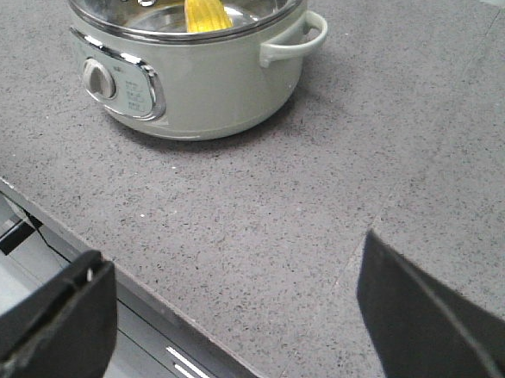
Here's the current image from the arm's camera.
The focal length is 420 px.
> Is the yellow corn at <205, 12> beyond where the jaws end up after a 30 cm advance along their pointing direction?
yes
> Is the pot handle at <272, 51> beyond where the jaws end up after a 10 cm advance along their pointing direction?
yes
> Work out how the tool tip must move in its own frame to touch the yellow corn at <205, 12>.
Move 0.028 m to the left, 0.060 m up and 0.382 m forward.
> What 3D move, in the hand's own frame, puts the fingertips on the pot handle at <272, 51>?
In the end effector's own frame, reaching the pot handle at <272, 51> takes a move of 0.035 m to the right, 0.031 m up and 0.278 m forward.
